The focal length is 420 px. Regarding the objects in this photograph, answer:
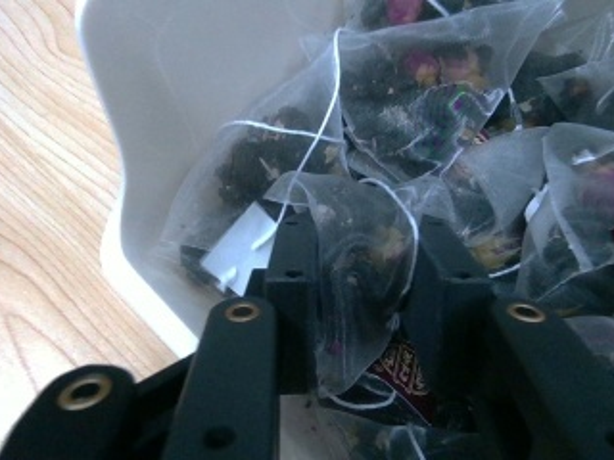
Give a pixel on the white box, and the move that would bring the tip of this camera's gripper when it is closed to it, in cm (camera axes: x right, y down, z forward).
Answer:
[150, 125], offset (-4.9, -3.1, -1.2)

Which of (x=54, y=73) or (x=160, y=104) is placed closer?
(x=160, y=104)

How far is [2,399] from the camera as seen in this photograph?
137 mm

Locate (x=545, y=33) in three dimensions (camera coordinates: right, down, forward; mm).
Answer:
(63, -52, 107)

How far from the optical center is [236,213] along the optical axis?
0.100 metres

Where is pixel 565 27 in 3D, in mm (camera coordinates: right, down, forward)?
(67, -53, 106)

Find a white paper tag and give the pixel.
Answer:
[240,252]

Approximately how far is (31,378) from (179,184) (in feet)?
0.287

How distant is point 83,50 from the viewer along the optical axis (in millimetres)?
79

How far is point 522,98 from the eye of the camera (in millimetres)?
110

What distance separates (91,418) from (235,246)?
4.5 cm

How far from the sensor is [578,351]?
5.9 centimetres

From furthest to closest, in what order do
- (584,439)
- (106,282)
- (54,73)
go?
(54,73) → (106,282) → (584,439)

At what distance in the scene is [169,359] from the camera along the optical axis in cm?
14.9

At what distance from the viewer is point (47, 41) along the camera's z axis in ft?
0.781

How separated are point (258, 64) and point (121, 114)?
39mm

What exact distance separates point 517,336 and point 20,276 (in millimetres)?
172

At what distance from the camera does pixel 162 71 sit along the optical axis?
94 millimetres

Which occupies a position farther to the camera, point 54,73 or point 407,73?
point 54,73
